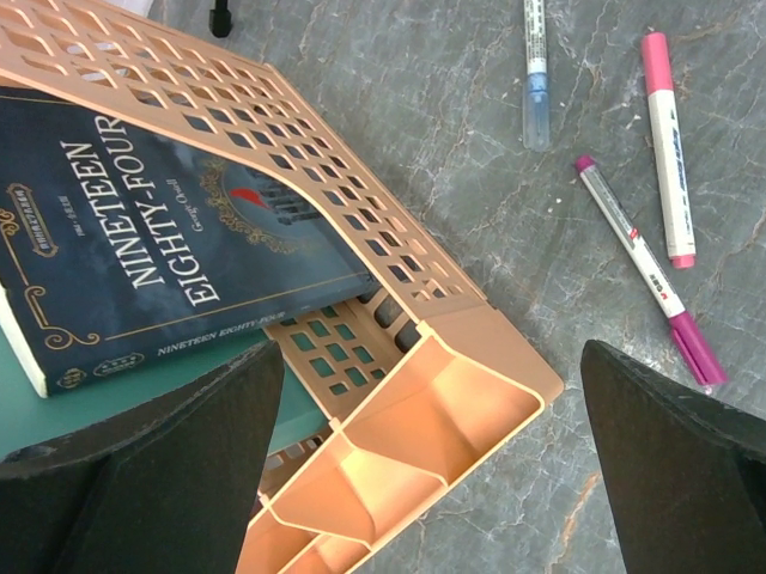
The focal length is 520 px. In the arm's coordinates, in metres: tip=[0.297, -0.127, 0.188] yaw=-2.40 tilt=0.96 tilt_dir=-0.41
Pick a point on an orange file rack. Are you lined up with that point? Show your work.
Orange file rack: at (442, 388)
Spot straight below the gripper: (584, 308)
Offset right in the image ≈ -0.095 m
Offset up in the image ≈ -0.056 m
Image right, in the arm's axes = (cos(yaw), sin(yaw)) = (cos(-2.40), sin(-2.40)) = (-0.737, -0.675)
Image up, in the arm's axes = (-sin(yaw), cos(yaw)) = (0.675, -0.737)
Move = offset right × image right + offset up × image up = -0.095 × (-0.737, -0.675) + (-0.056) × (0.675, -0.737) = (0.032, 0.105) m
Goal = tip + move = (0.297, -0.127) + (0.032, 0.105) = (0.329, -0.022) m
Distance to move = √(0.032² + 0.105²) = 0.110 m
Lined up (within 0.02 m)? 0.110 ≥ 0.02, so no
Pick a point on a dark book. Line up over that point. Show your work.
Dark book: at (145, 250)
Spot straight below the gripper: (584, 308)
Offset right in the image ≈ -0.163 m
Offset up in the image ≈ 0.034 m
Image right, in the arm's axes = (cos(yaw), sin(yaw)) = (cos(-2.40), sin(-2.40)) = (-0.737, -0.675)
Image up, in the arm's axes = (-sin(yaw), cos(yaw)) = (0.675, -0.737)
Move = offset right × image right + offset up × image up = -0.163 × (-0.737, -0.675) + 0.034 × (0.675, -0.737) = (0.143, 0.085) m
Goal = tip + move = (0.297, -0.127) + (0.143, 0.085) = (0.440, -0.042) m
Distance to move = √(0.143² + 0.085²) = 0.166 m
Lined up already (within 0.02 m)? 0.166 ≥ 0.02, so no
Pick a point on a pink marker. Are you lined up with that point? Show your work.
Pink marker: at (681, 248)
Spot straight below the gripper: (584, 308)
Offset right in the image ≈ 0.052 m
Offset up in the image ≈ 0.033 m
Image right, in the arm's axes = (cos(yaw), sin(yaw)) = (cos(-2.40), sin(-2.40)) = (-0.737, -0.675)
Image up, in the arm's axes = (-sin(yaw), cos(yaw)) = (0.675, -0.737)
Move = offset right × image right + offset up × image up = 0.052 × (-0.737, -0.675) + 0.033 × (0.675, -0.737) = (-0.016, -0.059) m
Goal = tip + move = (0.297, -0.127) + (-0.016, -0.059) = (0.281, -0.186) m
Distance to move = √((-0.016)² + (-0.059)²) = 0.061 m
Lined up (within 0.02 m)? 0.061 ≥ 0.02, so no
